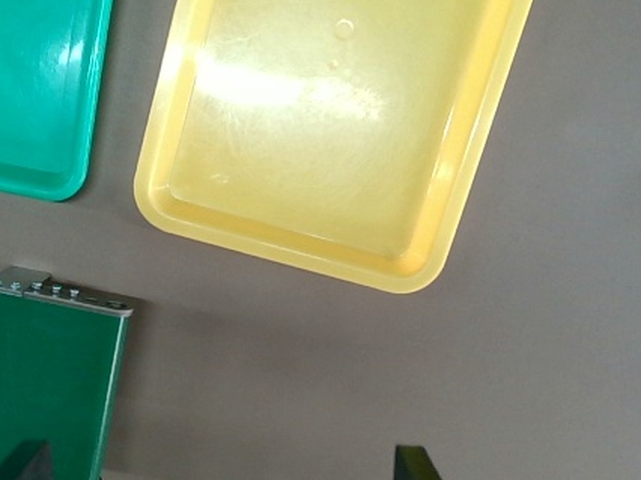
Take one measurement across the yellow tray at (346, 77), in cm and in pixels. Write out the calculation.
Actual size ~ 26.3 cm
Edge pixels: (175, 10), (499, 97)
Size in pixels = sqrt((499 - 175)**2 + (97 - 10)**2) = 335 px
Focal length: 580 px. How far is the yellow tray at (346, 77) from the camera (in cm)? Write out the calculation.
Depth = focal length * actual size / size in pixels = 580 * 26.3 / 335 = 45.5 cm
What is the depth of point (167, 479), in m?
0.547
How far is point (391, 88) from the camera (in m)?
0.483
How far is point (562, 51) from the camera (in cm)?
48.1
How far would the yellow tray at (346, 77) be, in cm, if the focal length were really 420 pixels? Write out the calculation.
Depth = focal length * actual size / size in pixels = 420 * 26.3 / 335 = 33.0 cm
